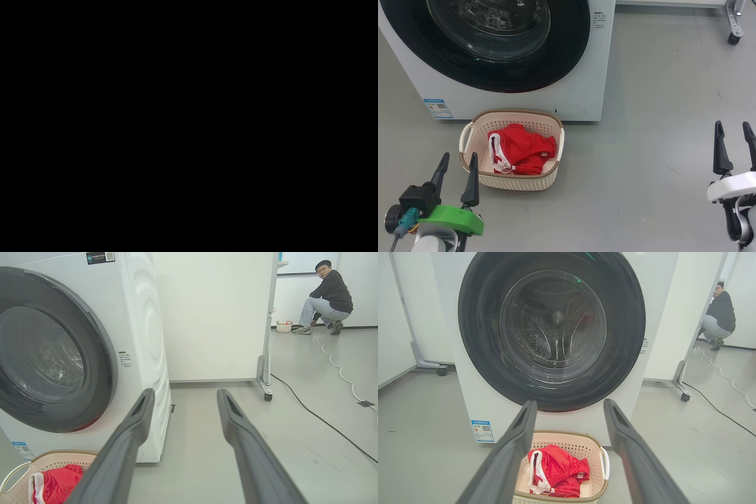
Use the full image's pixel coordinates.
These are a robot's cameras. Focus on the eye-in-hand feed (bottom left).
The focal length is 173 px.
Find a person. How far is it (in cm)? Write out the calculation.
Pixel: (330, 294)
Endpoints: (309, 296), (351, 311)
Apparent size = √((351 − 309)² + (311 − 296)²) = 45 px
True size ≈ 47.4 cm
Distance from the camera = focal length × true size / apparent size = 173 × 47.4 / 45 = 182.2 cm
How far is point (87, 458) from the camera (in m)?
0.560
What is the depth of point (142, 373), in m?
0.483
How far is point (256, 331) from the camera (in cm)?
96.5
